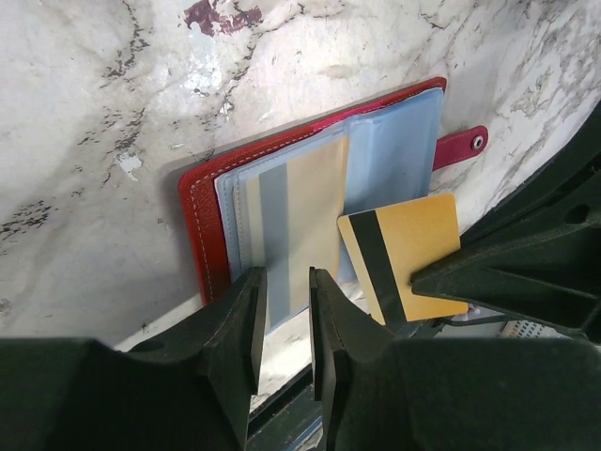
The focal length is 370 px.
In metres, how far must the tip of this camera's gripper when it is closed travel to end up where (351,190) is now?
0.05

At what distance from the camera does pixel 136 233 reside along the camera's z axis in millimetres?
118

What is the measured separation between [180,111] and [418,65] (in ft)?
0.41

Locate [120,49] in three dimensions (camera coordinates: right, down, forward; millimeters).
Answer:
(-46, -46, 92)

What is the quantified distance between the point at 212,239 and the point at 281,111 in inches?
2.08

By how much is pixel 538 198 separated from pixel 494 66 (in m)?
0.12

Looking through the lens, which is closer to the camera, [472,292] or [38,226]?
[38,226]

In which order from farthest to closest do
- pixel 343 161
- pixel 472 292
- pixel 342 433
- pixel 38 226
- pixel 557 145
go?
pixel 557 145 → pixel 472 292 → pixel 343 161 → pixel 38 226 → pixel 342 433

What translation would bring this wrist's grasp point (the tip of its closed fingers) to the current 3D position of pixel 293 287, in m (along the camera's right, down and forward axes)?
(0.002, 0.008, 0.027)

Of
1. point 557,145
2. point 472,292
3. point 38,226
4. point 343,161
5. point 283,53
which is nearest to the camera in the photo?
point 38,226

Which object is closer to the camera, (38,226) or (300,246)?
(38,226)

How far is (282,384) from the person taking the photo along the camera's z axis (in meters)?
0.24

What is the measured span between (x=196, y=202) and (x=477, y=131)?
0.20 meters

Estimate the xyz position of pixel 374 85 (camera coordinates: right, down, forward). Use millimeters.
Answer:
(32, -65, 165)

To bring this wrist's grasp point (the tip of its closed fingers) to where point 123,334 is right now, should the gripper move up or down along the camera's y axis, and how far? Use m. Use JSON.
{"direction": "down", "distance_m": 0.019}

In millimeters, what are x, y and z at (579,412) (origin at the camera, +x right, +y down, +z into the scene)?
(23, 15, 30)

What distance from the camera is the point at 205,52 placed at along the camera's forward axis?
0.350 ft

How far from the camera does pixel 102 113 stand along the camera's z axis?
0.10 meters

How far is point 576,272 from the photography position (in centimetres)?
16.9

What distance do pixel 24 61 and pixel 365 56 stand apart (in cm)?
11.9

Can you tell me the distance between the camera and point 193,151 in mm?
119

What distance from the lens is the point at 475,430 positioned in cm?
2.9

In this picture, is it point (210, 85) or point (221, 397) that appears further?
point (210, 85)

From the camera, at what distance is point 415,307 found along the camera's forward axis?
20.6cm

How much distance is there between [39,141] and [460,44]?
202mm

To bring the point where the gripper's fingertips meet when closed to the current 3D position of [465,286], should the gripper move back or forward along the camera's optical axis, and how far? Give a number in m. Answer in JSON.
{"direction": "forward", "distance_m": 0.038}

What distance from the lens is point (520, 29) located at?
24.1cm
